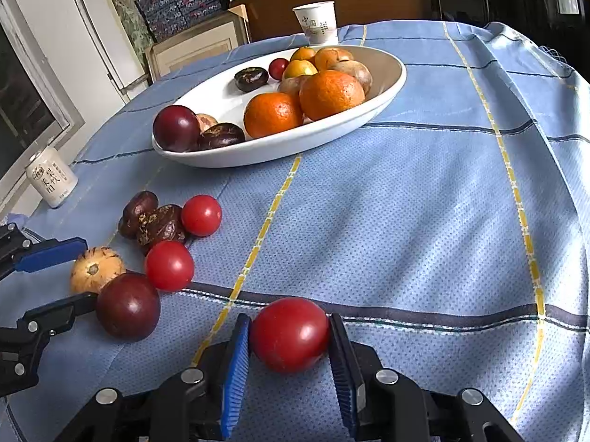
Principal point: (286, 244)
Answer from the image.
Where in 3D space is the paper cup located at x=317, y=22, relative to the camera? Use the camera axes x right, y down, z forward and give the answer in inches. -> (1.8, -15.0, 14.8)
